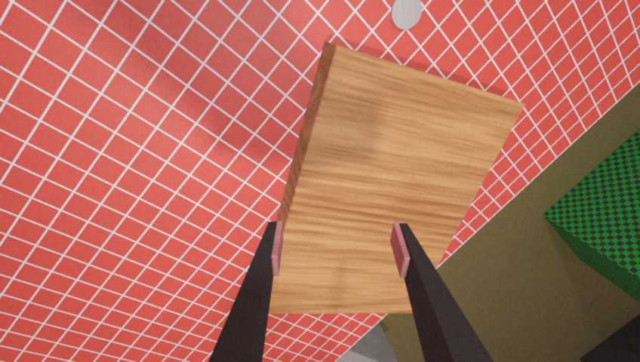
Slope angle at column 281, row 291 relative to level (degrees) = 0
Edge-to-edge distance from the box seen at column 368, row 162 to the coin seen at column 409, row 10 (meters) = 0.02
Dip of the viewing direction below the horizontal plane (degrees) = 58
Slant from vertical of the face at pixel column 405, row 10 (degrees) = 90
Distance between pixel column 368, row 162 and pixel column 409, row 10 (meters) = 0.10
